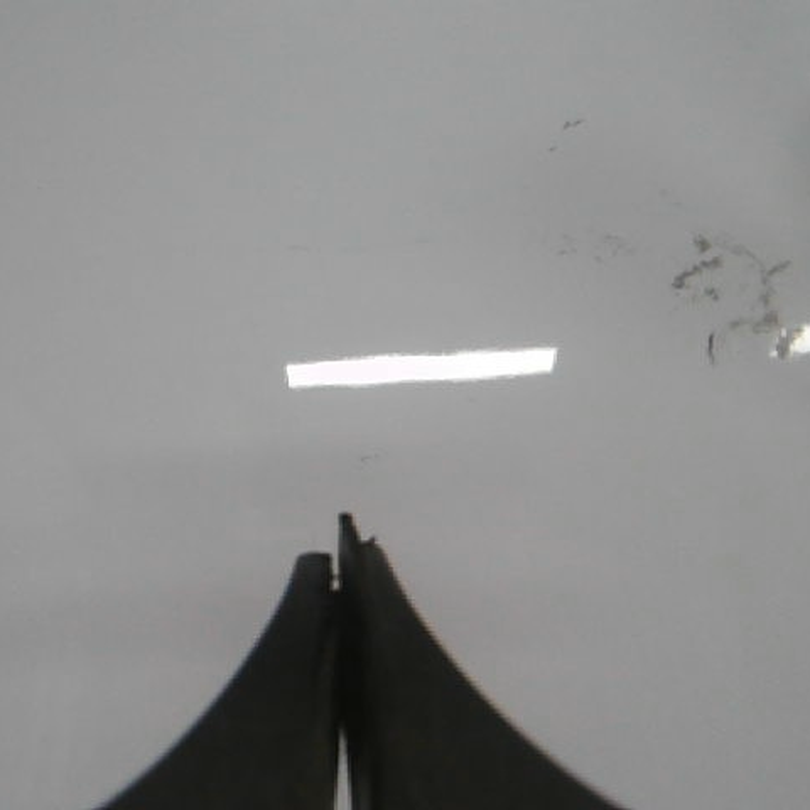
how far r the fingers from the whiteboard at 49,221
12.7 inches
